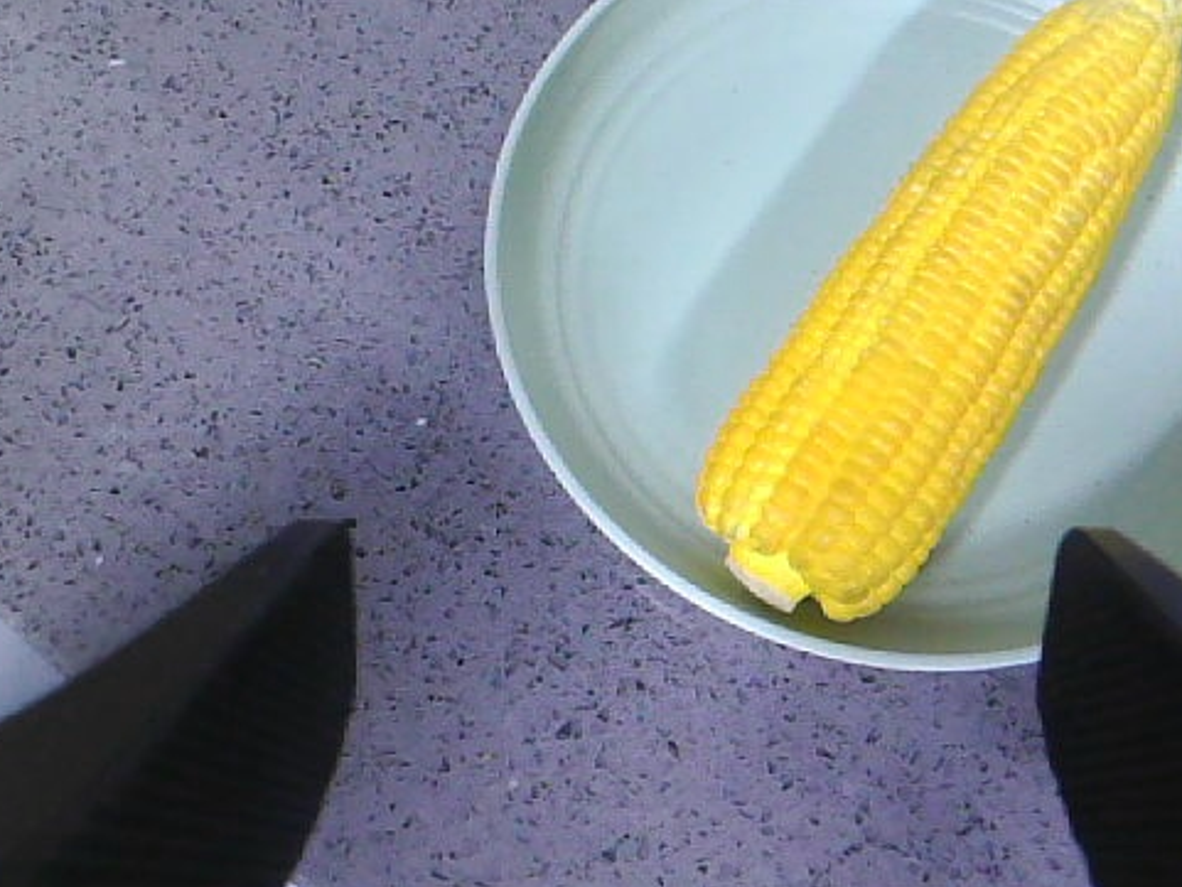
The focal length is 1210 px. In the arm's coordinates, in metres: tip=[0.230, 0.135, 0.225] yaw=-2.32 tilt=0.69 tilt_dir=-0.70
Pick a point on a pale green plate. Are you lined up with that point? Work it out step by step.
Pale green plate: pixel (662, 227)
Going straight down, the gripper lands at: (725, 660)
Offset right in the picture: about -0.017 m
Offset up in the picture: about 0.104 m
Picture right, in the arm's axes = (cos(yaw), sin(yaw)) = (cos(-2.32), sin(-2.32)) = (-0.681, -0.732)
Picture up, in the arm's axes = (-sin(yaw), cos(yaw)) = (0.732, -0.681)
Move = offset right * picture right + offset up * picture up = -0.017 * (-0.681, -0.732) + 0.104 * (0.732, -0.681) = (0.088, -0.058) m
Target = tip + move = (0.230, 0.135) + (0.088, -0.058) = (0.318, 0.077) m
Length of the move = sqrt(0.088^2 + (-0.058)^2) = 0.105 m
Lined up (within 0.02 m)? 0.105 >= 0.02, so no
